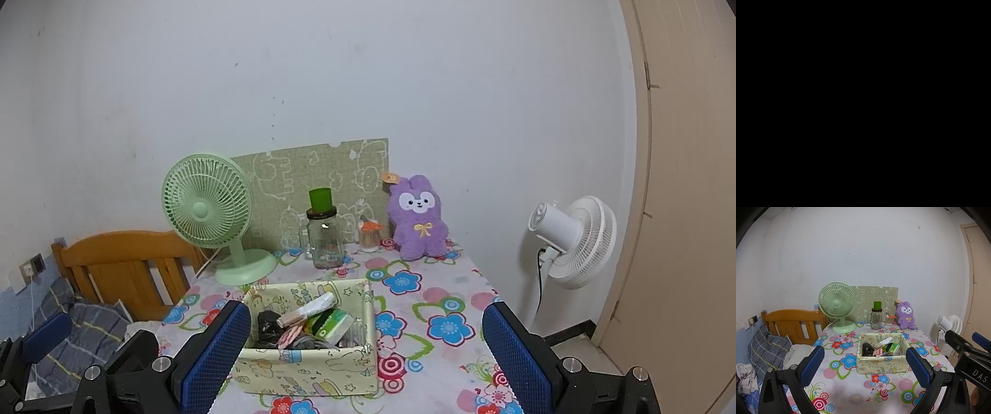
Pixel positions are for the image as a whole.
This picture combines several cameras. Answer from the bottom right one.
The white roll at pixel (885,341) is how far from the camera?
Relative to the camera, the white roll at pixel (885,341) sits at a depth of 404 mm.
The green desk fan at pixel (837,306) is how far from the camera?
Relative to the camera, the green desk fan at pixel (837,306) sits at a depth of 525 mm.
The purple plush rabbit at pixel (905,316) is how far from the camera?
Relative to the camera, the purple plush rabbit at pixel (905,316) sits at a depth of 677 mm.
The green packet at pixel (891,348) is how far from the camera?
Relative to the camera, the green packet at pixel (891,348) sits at a depth of 381 mm.
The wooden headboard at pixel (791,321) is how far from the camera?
Relative to the camera, the wooden headboard at pixel (791,321) sits at a depth of 760 mm.
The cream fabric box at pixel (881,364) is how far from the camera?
Relative to the camera, the cream fabric box at pixel (881,364) sits at a depth of 309 mm.
